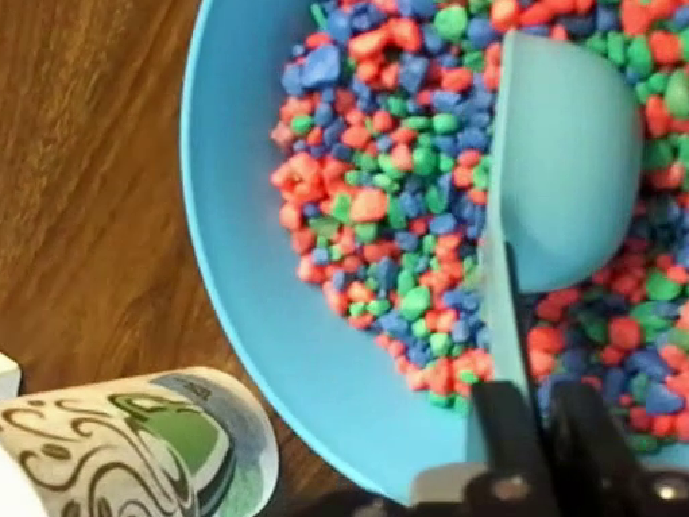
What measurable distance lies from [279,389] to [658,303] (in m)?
0.10

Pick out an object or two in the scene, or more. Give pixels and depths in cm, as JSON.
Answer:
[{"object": "blue bowl", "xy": [236, 196], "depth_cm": 27.6}, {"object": "blue measuring spoon", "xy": [572, 168], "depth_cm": 19.8}]

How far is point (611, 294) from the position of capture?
0.773 feet

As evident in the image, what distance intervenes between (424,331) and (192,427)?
86 millimetres

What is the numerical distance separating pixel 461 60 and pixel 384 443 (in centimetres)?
10.1

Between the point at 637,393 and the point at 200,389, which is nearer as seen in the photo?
the point at 637,393

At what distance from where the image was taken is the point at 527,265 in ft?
0.68

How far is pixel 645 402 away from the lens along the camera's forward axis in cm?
23.3

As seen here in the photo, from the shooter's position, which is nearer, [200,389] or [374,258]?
[374,258]

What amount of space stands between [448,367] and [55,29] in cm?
20.3

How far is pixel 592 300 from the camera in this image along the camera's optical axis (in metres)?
0.24

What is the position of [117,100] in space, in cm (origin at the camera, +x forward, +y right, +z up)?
(36.0, -8.1, 5.6)

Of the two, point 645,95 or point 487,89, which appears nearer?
point 645,95

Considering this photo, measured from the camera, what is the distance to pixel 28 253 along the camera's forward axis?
0.40 m

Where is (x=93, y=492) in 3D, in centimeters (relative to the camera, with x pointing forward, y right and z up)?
(26.0, -6.7, -6.2)

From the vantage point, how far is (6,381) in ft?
1.32

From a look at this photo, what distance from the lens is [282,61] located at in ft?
0.90

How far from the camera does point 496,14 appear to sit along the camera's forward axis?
0.789 feet
